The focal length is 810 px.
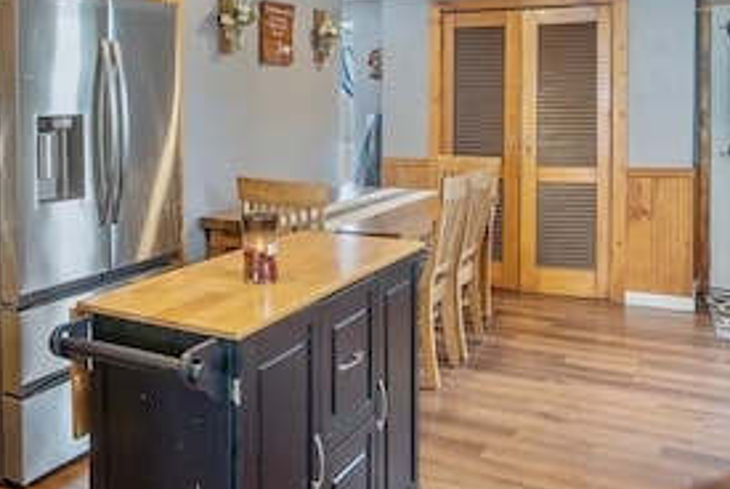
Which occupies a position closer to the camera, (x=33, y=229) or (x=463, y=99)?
(x=33, y=229)

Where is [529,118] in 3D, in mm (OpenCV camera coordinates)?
(1163, -942, 6038)

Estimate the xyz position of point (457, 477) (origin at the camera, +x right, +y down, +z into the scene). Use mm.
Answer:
(312, 825, 3186)

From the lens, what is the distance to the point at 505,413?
382 cm

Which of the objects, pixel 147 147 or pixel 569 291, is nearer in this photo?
pixel 147 147

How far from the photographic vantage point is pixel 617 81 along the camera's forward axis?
5834 mm

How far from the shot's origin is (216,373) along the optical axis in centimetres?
167

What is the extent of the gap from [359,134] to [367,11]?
1158 mm

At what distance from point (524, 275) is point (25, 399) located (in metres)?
4.15

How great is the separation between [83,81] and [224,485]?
1.75 meters

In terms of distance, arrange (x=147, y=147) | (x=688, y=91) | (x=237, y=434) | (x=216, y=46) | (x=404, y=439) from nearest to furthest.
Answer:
(x=237, y=434)
(x=404, y=439)
(x=147, y=147)
(x=216, y=46)
(x=688, y=91)

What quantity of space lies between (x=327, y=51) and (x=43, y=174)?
2.92 metres

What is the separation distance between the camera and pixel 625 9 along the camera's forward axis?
5.73 m

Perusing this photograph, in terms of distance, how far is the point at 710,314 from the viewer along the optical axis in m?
5.71

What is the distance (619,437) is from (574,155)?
2.81 metres

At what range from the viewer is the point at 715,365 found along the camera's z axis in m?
4.66

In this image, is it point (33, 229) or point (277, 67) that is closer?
point (33, 229)

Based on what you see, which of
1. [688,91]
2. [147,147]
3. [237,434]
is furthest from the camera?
[688,91]

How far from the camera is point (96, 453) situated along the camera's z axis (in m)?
1.85

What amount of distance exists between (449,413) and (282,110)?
2.05m

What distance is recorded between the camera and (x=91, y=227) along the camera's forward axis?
298 centimetres

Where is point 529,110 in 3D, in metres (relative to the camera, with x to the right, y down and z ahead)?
(1.16, -1.00, 6.03)

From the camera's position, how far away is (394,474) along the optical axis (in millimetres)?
2573
